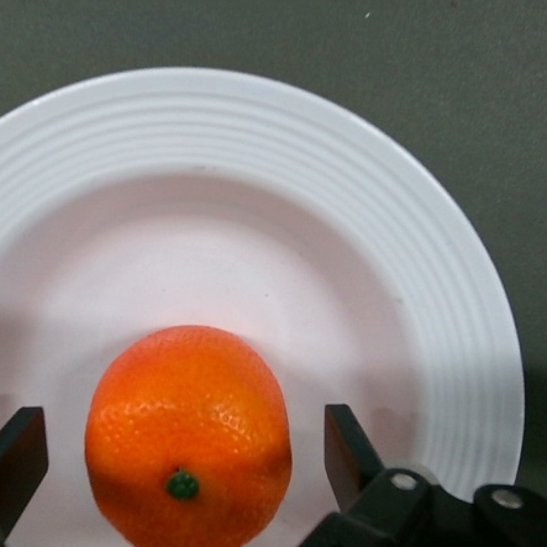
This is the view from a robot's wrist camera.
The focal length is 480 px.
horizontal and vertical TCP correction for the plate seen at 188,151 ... 0.001 m to the right, 0.097 m up
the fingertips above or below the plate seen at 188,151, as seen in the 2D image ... below
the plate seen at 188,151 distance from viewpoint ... 0.156 m
